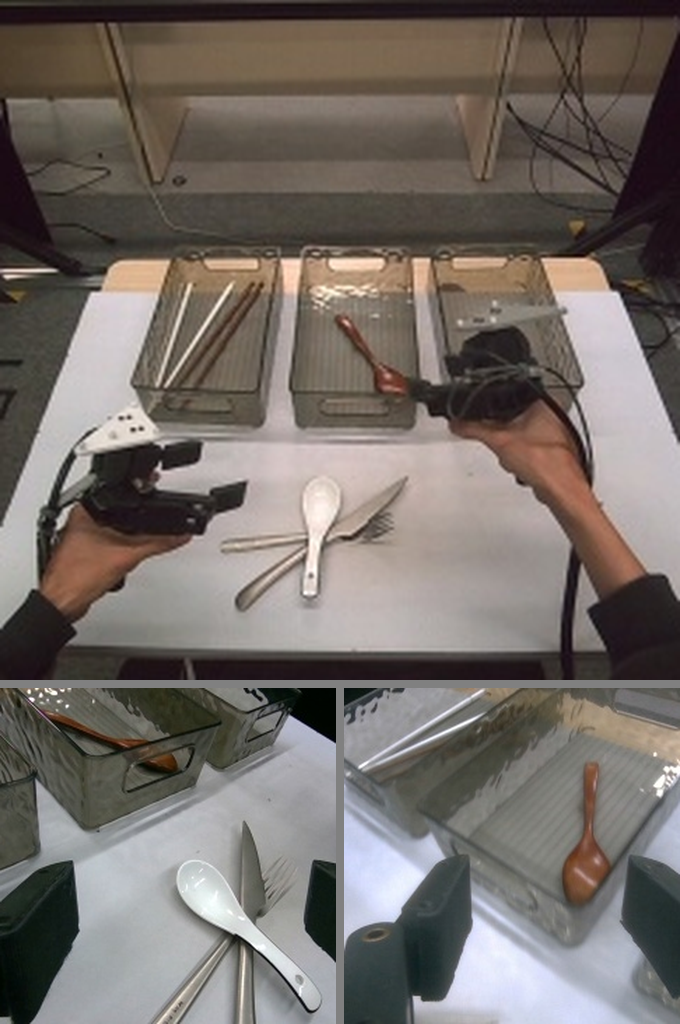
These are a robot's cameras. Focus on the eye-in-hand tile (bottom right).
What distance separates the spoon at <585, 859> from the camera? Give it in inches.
10.2 inches from the camera.

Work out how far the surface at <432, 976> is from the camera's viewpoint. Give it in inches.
I'd estimate 2.8 inches.

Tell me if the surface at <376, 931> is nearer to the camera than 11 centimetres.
yes

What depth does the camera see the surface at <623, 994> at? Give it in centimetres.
It's 21.3 centimetres away.

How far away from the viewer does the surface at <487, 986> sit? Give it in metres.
The surface at <487, 986> sits about 0.228 metres away.

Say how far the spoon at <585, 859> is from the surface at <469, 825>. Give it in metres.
Roughly 0.118 metres.

